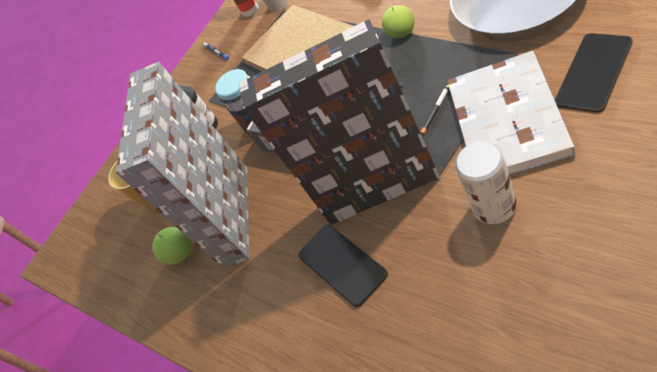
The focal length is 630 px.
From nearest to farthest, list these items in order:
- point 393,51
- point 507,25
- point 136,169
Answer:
1. point 136,169
2. point 507,25
3. point 393,51

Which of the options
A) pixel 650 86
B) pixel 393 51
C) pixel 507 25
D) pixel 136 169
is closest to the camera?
pixel 136 169

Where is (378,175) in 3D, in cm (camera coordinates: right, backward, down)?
(7.7, -96.8, -1.6)

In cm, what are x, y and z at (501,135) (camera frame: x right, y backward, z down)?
(27.1, -97.8, -7.9)

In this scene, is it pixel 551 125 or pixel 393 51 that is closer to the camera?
pixel 551 125

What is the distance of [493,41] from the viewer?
1.132 m

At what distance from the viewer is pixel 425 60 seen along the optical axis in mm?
1168

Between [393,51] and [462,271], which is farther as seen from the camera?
[393,51]

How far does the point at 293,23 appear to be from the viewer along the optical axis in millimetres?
1361

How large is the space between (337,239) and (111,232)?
50.3 centimetres

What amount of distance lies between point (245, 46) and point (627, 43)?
2.604 ft

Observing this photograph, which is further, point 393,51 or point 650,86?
point 393,51

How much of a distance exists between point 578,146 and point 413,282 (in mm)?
323

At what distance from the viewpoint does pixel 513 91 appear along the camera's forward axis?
1018 mm

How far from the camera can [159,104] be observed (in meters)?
0.937

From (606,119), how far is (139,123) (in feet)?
2.282

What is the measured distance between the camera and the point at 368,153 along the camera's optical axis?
927mm

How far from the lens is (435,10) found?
1.240m

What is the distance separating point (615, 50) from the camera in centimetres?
100.4

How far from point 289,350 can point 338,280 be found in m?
0.129

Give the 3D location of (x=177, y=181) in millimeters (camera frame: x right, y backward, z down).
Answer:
(-220, -910, -6)

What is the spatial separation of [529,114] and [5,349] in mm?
2112

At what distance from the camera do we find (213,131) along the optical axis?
1.097 meters
